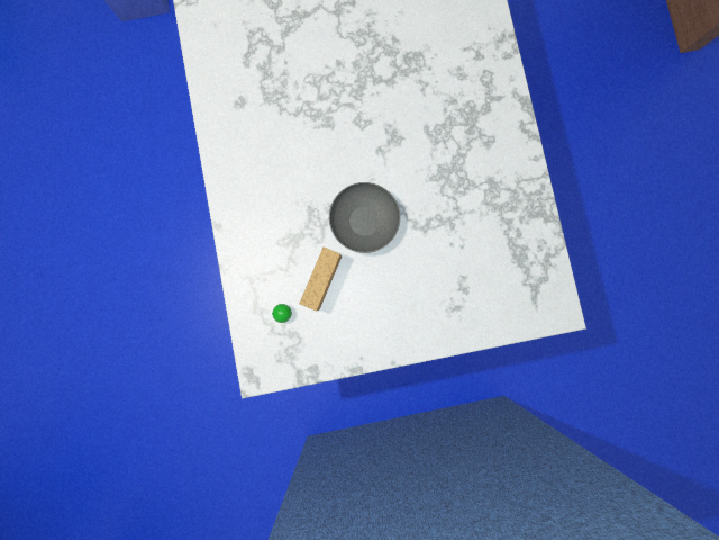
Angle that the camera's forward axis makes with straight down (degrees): 4°
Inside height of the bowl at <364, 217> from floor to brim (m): 0.037 m
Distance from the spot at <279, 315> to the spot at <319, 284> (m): 0.105 m
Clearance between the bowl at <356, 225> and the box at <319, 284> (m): 0.017 m
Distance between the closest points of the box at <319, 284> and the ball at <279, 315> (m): 0.024 m
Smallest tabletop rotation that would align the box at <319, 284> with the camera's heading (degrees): 22°
